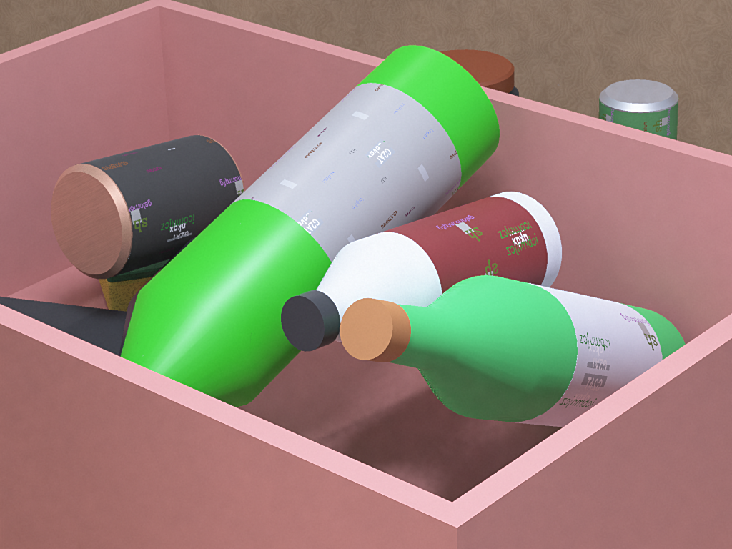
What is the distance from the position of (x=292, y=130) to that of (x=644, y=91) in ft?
0.792

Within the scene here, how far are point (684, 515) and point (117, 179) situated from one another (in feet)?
1.454

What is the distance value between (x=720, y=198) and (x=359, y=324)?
29.7 centimetres

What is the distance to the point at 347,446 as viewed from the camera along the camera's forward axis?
4.020 ft

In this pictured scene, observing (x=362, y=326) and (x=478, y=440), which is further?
(x=478, y=440)

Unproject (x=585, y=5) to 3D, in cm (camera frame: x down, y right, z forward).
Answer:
(-22.5, 18.3, 170.4)

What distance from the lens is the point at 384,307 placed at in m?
0.974

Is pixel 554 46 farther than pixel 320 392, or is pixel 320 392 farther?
pixel 554 46

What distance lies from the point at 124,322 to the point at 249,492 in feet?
1.316

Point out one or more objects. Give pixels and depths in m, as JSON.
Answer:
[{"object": "can", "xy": [141, 204], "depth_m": 1.264}]

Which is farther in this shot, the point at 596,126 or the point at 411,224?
the point at 596,126

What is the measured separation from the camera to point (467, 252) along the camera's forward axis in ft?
3.683

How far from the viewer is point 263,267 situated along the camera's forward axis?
1121mm

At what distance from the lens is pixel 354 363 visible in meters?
1.317

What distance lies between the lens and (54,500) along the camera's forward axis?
3.430 feet

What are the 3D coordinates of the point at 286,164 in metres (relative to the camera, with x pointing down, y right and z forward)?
(-0.063, -0.046, 1.172)

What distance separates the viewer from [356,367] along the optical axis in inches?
51.69

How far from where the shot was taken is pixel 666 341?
1190mm
